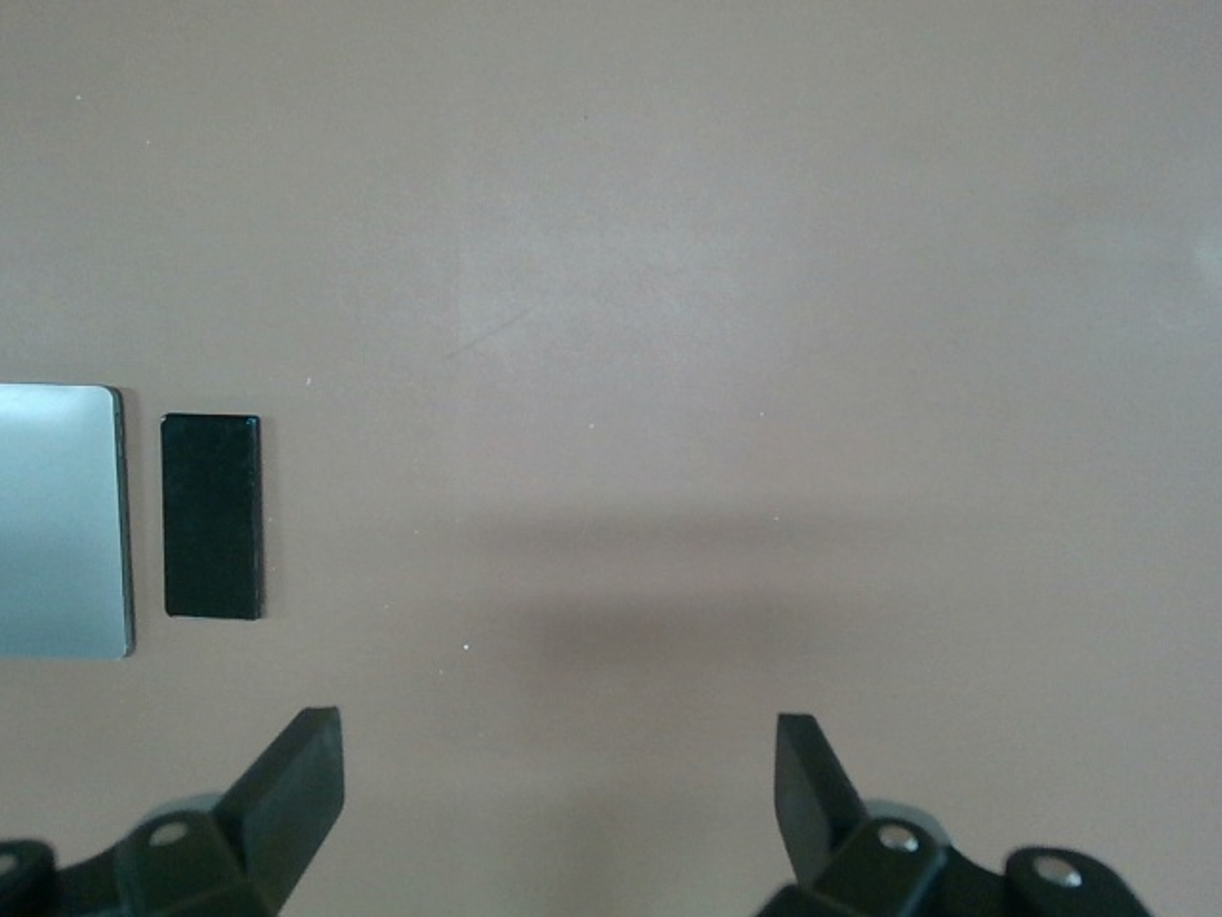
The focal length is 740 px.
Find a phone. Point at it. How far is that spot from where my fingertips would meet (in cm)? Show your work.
Where the fingertips would meet: pixel (567, 730), depth ~ 16.4 cm
Phone: pixel (210, 516), depth ~ 55.7 cm
Forward = object depth - fingertip depth = 55.7 - 16.4 = 39.3 cm
Right of the fingertips ~ -29.6 cm
Down from the fingertips ~ -1.8 cm
Total distance = sqrt(forward**2 + right**2 + down**2) = sqrt(39.3**2 + (-29.6)**2 + (-1.8)**2) = 49.2 cm
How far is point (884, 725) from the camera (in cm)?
57.6
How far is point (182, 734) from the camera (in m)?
0.583
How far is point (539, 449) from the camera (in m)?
0.556
